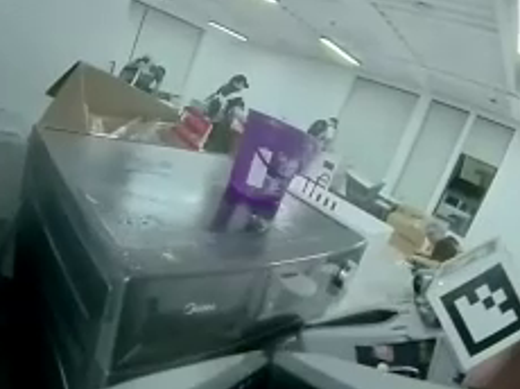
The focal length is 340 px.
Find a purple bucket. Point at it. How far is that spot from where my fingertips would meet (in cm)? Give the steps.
Where the fingertips would meet: at (288, 340), depth ≈ 11.0 cm
Purple bucket: at (270, 157), depth ≈ 72.2 cm
Forward = object depth - fingertip depth = 72.2 - 11.0 = 61.2 cm
Right of the fingertips ≈ 0.3 cm
Down from the fingertips ≈ -11.1 cm
Straight-line distance = √(forward² + right² + down²) = √(61.2² + 0.3² + (-11.1)²) = 62.2 cm
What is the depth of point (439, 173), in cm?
461.8
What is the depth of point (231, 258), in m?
0.447
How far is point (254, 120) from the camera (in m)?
0.737
